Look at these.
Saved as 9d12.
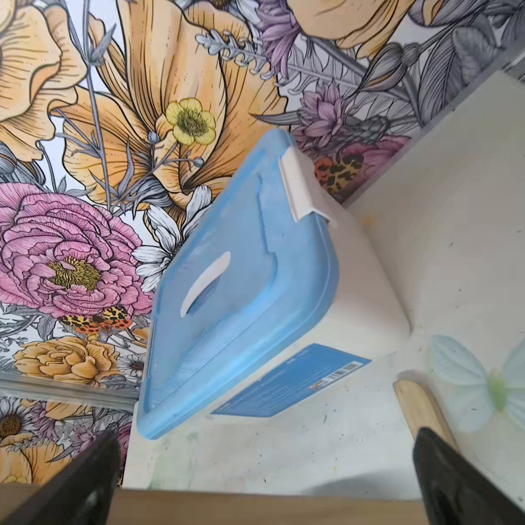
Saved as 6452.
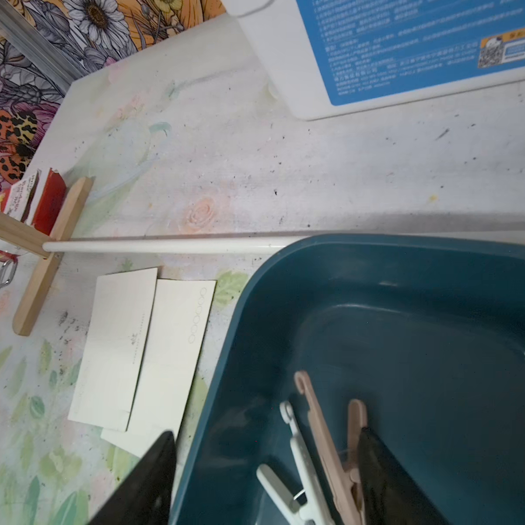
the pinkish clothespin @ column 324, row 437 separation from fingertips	0.081 meters
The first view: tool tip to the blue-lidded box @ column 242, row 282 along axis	0.188 meters
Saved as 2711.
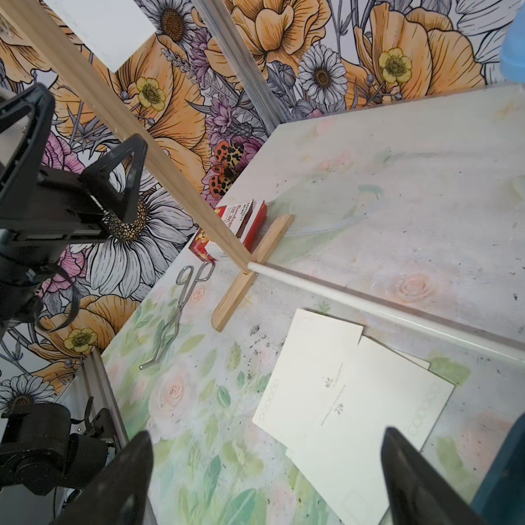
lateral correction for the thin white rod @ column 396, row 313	Right
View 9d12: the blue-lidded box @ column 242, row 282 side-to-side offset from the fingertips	Left: 0.023 meters
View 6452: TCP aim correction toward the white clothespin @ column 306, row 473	Right: 0.023 meters / down: 0.081 meters
